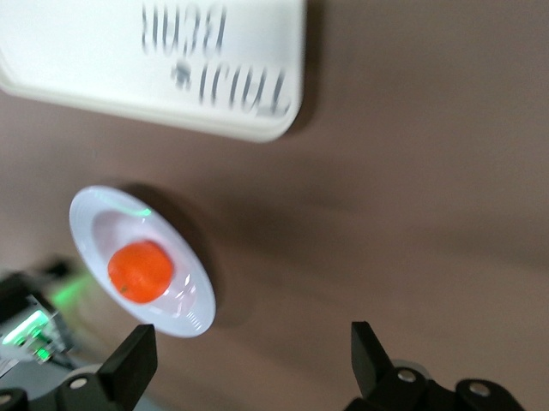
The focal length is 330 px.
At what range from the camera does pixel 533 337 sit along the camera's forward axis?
246 mm

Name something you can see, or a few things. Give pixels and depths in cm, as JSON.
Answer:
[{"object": "tray", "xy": [258, 128], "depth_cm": 25.9}, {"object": "plate", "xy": [95, 214], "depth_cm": 38.6}]

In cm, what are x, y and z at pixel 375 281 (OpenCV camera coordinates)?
(8.6, 6.5, 28.8)

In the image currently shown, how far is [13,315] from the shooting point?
27.33 inches

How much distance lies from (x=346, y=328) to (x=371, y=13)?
0.276 m

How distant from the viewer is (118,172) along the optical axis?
37.8cm

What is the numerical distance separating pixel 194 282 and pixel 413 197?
0.243m

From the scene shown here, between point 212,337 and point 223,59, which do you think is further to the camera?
point 212,337

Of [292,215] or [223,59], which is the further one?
[292,215]

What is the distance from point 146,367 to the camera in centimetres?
13.9

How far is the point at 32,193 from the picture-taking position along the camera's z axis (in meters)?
0.502

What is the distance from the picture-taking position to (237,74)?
9.68 inches

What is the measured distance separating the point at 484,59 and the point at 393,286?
7.14 inches

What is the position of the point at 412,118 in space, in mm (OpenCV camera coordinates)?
(86, -56, 211)

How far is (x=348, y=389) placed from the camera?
0.381 metres

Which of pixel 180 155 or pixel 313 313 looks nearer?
pixel 180 155

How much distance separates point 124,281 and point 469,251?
344mm

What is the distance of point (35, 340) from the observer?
2.423 feet
